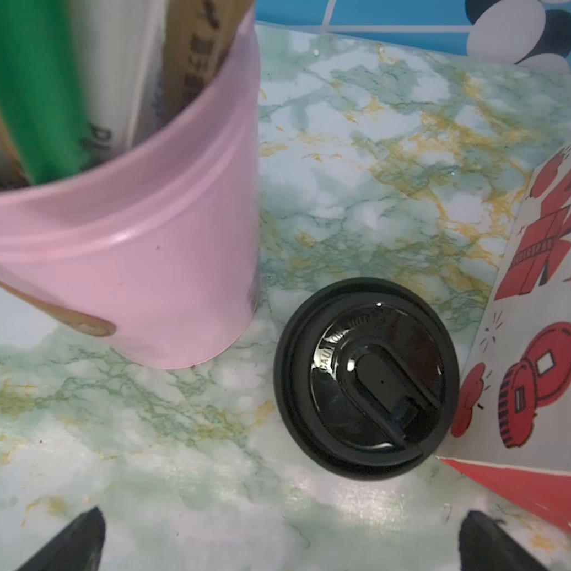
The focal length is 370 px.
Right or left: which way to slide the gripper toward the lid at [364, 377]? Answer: right
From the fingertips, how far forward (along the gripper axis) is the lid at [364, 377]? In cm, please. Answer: 7.4
